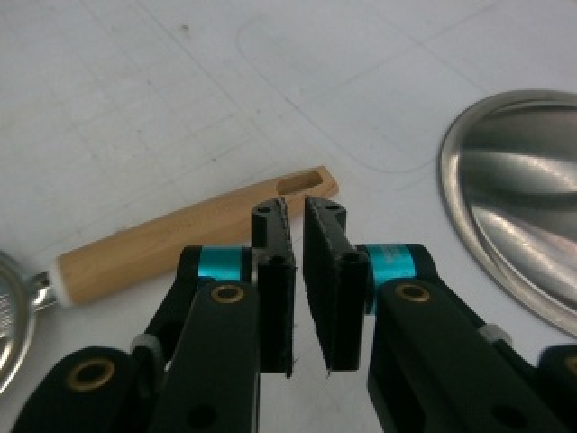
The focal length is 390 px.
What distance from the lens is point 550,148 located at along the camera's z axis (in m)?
0.208

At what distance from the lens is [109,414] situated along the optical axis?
45 millimetres

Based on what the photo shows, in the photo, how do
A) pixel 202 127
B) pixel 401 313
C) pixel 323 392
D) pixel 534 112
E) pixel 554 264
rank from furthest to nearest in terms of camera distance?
pixel 534 112, pixel 202 127, pixel 554 264, pixel 323 392, pixel 401 313

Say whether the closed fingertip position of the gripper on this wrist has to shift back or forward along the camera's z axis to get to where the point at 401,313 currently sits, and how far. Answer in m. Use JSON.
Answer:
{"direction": "back", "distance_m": 0.048}

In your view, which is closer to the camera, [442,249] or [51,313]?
[51,313]

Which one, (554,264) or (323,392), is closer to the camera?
(323,392)

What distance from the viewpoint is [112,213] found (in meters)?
0.170

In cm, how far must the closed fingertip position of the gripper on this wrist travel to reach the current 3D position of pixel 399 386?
5.5

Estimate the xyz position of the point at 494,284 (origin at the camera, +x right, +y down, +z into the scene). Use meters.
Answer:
(0.087, 0.029, 0.173)

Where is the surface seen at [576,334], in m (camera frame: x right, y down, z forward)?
(0.111, 0.046, 0.162)

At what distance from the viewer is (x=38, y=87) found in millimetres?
205

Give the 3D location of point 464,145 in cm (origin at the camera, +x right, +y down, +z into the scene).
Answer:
(8.9, -3.6, 20.7)

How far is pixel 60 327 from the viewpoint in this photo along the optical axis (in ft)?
0.469

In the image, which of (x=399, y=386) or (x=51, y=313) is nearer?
(x=399, y=386)

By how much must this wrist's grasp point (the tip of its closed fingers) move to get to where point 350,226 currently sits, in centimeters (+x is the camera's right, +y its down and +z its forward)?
(2.9, -0.2, 6.7)

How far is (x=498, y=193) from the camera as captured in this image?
0.191 meters

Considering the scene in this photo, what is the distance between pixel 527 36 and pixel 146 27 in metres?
0.244

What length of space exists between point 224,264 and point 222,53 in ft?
0.632

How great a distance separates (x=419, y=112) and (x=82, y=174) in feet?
0.587

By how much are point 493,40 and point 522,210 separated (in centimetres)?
13.4

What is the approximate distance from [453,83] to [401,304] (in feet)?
0.681

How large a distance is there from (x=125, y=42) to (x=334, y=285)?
22.4 cm

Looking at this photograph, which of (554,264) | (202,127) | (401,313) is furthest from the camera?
(202,127)

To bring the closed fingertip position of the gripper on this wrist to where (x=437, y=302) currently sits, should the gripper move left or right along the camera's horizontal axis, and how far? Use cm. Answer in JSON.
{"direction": "right", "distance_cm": 2.6}

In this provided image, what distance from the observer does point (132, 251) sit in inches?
5.58

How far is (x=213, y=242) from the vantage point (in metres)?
0.154

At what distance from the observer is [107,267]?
13.8 cm
